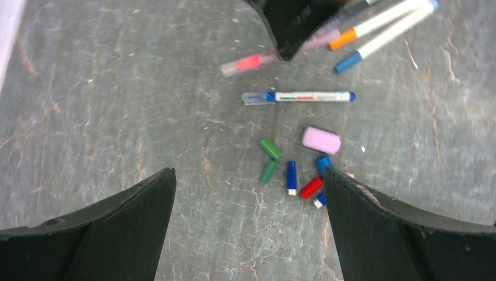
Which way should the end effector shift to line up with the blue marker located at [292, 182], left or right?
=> Right.
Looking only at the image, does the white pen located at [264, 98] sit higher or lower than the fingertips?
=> Higher.
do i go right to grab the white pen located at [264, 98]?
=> Yes.
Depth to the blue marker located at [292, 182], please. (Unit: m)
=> 0.308 m.
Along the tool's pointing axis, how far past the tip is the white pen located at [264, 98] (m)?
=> 0.161 m.
